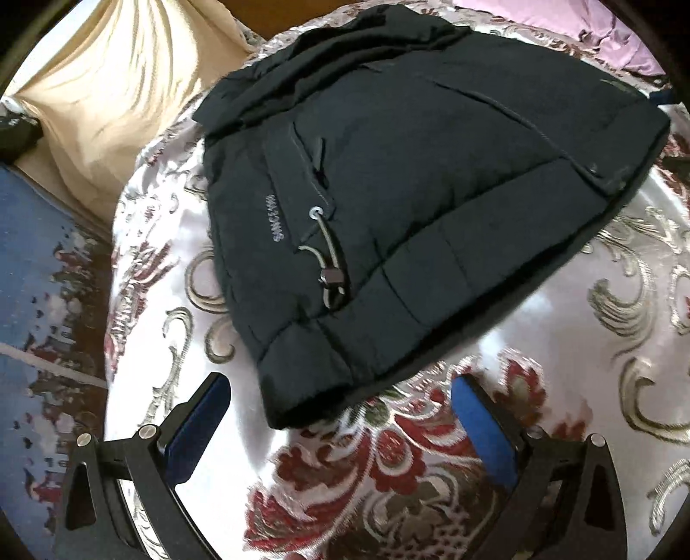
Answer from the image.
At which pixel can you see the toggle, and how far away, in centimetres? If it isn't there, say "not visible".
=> (330, 276), 12.5cm
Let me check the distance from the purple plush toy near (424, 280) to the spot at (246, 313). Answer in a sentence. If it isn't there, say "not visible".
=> not visible
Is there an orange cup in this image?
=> no
